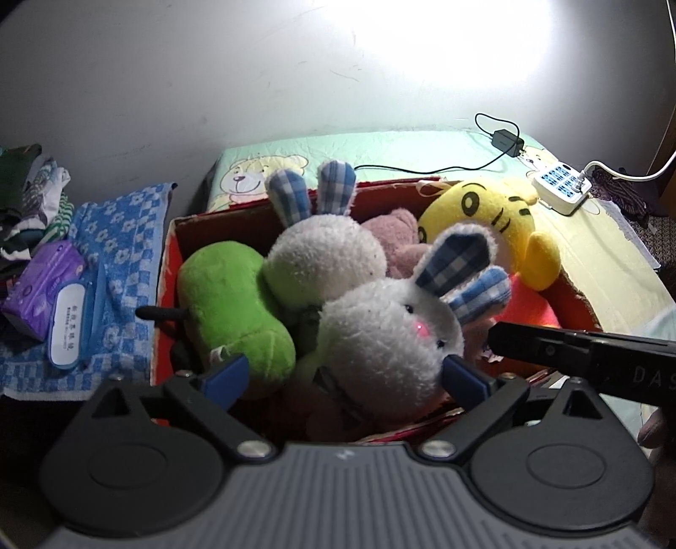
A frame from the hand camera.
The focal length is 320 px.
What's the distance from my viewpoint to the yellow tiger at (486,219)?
approximately 8 in
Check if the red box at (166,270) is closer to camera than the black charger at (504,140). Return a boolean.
true
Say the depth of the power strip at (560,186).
approximately 19 in
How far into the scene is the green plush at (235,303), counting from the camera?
approximately 7 in
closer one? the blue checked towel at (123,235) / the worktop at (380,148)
the blue checked towel
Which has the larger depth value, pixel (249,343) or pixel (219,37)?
pixel (219,37)
